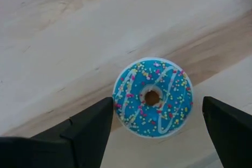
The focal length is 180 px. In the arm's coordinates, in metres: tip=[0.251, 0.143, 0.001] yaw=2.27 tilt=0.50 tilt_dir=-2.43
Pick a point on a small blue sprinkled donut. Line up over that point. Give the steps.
Small blue sprinkled donut: pixel (153, 98)
Spot straight below the gripper: (159, 106)
Gap right in the image: about -0.004 m
Gap up in the image: about 0.005 m
Image right, in the arm's axes = (cos(yaw), sin(yaw)) = (cos(2.27), sin(2.27)) = (-0.644, 0.765)
Image up, in the arm's axes = (-sin(yaw), cos(yaw)) = (-0.765, -0.644)
Move = gap right * image right + gap up * image up = -0.004 * (-0.644, 0.765) + 0.005 * (-0.765, -0.644) = (-0.001, -0.006) m
Target = tip + move = (0.251, 0.143) + (-0.001, -0.006) = (0.250, 0.137) m
Length of the move = sqrt((-0.001)^2 + (-0.006)^2) = 0.006 m
Already lined up (within 0.02 m)? 0.006 < 0.02, so yes
